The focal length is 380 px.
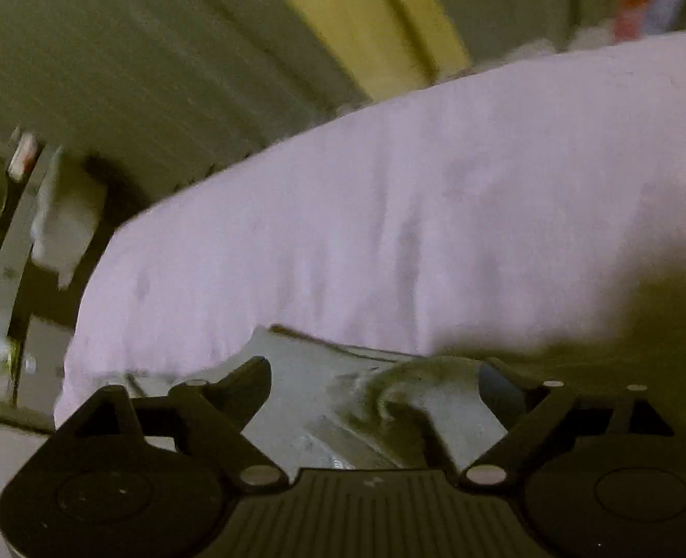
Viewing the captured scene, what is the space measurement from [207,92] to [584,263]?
1.236 metres

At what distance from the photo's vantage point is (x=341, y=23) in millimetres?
838

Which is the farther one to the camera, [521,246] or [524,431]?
[521,246]

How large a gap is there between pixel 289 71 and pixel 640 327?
1123mm

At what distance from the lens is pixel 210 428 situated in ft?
0.237

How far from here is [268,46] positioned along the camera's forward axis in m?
0.933

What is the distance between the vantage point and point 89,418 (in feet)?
0.228

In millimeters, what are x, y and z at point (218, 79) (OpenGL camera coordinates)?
(-406, 622, -1042)

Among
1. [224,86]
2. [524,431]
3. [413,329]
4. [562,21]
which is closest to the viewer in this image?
[524,431]

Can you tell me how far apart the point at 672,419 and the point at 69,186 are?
1.907 m

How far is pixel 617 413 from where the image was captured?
2.56 inches

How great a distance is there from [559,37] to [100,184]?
6.361ft

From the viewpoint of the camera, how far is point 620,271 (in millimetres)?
171

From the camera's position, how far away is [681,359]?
0.439ft

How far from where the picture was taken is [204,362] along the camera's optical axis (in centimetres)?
35.6

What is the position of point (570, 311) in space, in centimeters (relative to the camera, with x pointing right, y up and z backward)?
(12.4, -1.8, -18.1)

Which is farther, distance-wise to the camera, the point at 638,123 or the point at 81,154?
the point at 81,154

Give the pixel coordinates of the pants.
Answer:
(420, 388)

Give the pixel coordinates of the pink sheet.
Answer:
(471, 208)
